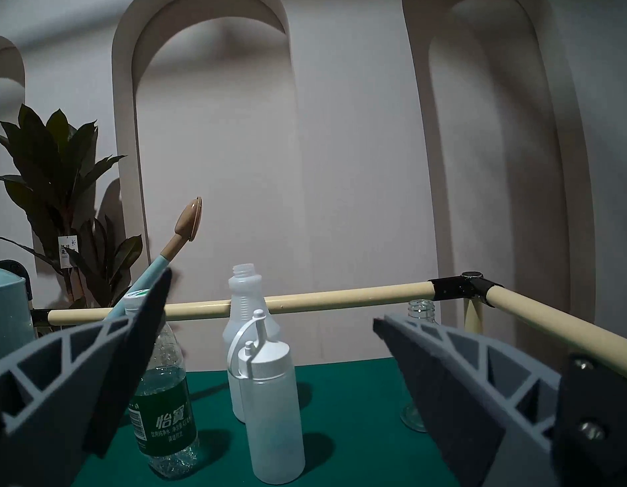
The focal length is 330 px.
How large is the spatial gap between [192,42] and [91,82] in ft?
1.714

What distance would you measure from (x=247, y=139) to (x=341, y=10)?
69.2cm

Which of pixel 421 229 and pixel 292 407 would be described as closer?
pixel 292 407

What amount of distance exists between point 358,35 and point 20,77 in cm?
180.1

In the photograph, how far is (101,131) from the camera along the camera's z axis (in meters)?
1.242

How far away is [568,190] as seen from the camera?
1.525m

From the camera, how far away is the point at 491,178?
1546 mm

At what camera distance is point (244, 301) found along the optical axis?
0.373 meters

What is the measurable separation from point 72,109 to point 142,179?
1.459ft

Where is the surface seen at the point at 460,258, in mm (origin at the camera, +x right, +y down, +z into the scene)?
(700, 77, 1568)

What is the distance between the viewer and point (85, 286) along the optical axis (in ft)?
3.967

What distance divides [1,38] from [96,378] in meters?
2.228

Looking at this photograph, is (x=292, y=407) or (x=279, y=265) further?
(x=279, y=265)

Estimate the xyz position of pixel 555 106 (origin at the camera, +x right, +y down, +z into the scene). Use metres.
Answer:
(1.229, -0.665, 1.496)

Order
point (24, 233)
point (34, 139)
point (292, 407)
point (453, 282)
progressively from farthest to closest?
point (24, 233) > point (34, 139) > point (453, 282) > point (292, 407)

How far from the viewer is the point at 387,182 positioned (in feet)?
4.376

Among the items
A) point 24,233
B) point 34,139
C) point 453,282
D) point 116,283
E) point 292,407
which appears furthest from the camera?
point 24,233

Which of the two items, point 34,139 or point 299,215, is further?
point 299,215

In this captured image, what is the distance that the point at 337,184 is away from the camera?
1.326 metres

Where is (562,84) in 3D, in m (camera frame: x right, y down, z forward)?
(1.224, -0.748, 1.411)

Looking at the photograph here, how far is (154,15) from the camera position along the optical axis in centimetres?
139.0

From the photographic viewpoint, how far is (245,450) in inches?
13.02

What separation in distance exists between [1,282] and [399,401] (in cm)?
47.6
